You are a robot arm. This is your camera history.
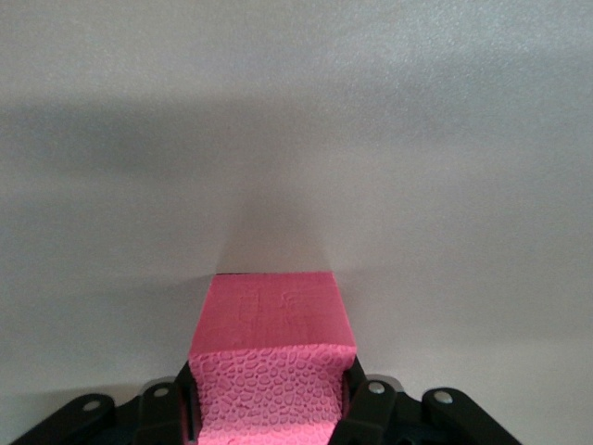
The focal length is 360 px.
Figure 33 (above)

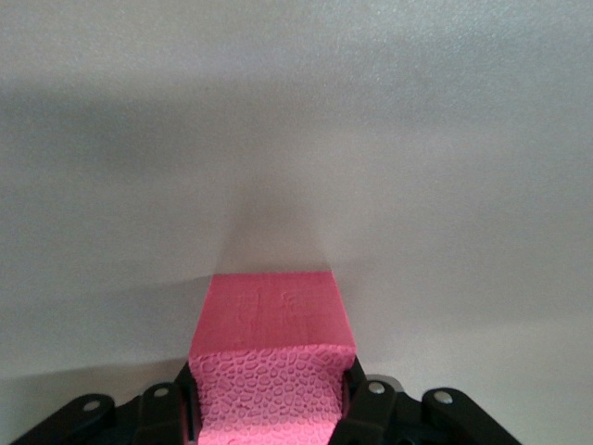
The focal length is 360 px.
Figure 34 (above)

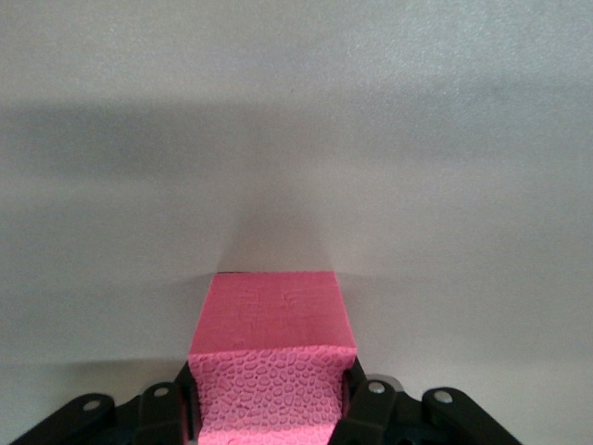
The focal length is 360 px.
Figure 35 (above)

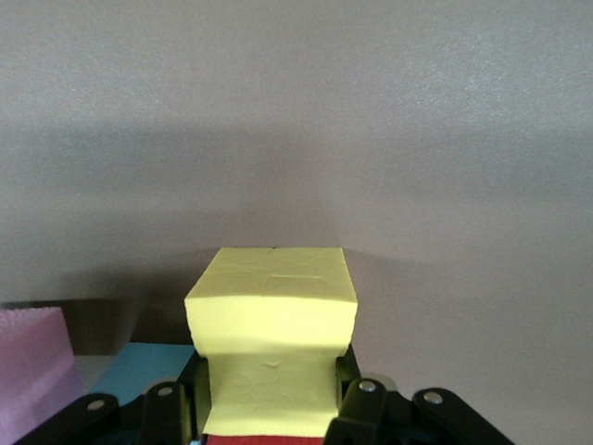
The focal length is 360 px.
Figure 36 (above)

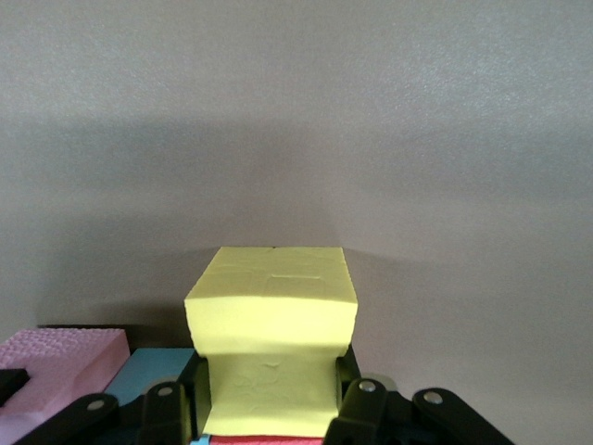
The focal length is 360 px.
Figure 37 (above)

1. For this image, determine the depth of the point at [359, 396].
4 inches.
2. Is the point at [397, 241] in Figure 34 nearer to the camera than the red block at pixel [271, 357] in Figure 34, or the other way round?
The red block at pixel [271, 357] in Figure 34.
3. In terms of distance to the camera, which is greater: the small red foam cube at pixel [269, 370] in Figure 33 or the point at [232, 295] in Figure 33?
The point at [232, 295] in Figure 33.
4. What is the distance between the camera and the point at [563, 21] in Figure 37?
6 inches.
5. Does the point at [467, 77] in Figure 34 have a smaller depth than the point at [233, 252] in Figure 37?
Yes.
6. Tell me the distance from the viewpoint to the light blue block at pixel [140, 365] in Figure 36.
7 inches.
